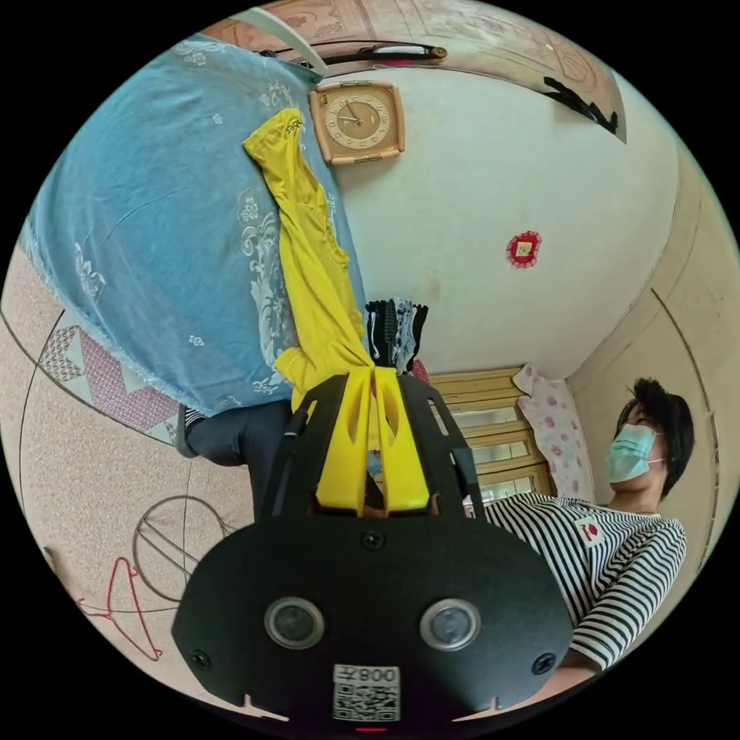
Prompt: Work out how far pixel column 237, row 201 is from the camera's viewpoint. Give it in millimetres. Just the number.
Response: 228

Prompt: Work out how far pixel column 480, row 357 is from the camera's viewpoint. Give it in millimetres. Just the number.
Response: 2161

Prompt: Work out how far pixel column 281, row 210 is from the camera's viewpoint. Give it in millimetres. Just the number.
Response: 349

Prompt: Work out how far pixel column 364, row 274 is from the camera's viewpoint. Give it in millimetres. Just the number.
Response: 1320

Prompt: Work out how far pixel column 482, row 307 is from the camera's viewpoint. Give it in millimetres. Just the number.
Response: 1561

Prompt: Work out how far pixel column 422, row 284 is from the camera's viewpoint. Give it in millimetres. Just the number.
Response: 1398

